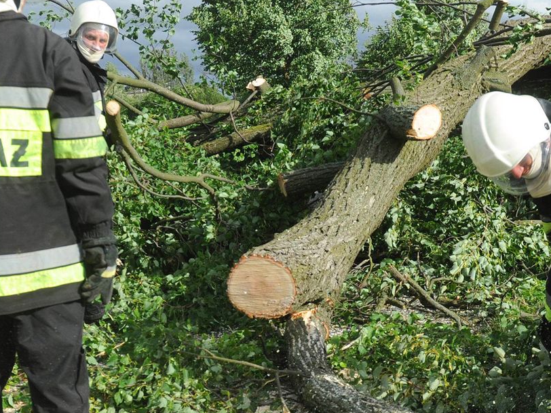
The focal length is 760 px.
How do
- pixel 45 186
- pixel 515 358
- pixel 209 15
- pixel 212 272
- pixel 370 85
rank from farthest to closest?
pixel 209 15, pixel 370 85, pixel 212 272, pixel 515 358, pixel 45 186

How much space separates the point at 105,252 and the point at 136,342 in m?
1.68

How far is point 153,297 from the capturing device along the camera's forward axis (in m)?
5.09

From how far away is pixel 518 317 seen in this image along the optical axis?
4436 mm

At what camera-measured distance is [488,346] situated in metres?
3.99

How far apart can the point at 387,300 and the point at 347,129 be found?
1470 millimetres

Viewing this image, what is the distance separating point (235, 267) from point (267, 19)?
21.9 metres

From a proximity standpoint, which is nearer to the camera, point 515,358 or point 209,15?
point 515,358

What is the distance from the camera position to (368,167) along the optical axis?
5170mm

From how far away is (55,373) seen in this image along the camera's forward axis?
97.6 inches

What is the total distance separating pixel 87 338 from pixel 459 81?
3204 millimetres

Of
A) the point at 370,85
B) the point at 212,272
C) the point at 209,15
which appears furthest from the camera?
the point at 209,15

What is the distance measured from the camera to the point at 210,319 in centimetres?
489

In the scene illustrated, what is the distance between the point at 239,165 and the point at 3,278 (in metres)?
4.79

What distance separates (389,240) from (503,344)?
1.45 metres

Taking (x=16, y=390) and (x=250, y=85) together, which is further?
(x=250, y=85)

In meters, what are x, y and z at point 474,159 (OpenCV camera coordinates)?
(0.76, -0.18, 3.06)

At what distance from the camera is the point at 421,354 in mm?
3895

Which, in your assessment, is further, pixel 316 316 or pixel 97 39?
pixel 97 39

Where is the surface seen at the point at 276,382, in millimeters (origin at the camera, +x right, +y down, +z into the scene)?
(5, 955, 4065)

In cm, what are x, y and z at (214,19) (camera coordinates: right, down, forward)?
(-208, -621, 2568)

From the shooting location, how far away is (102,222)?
99.1 inches

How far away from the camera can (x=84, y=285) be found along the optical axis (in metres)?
2.55
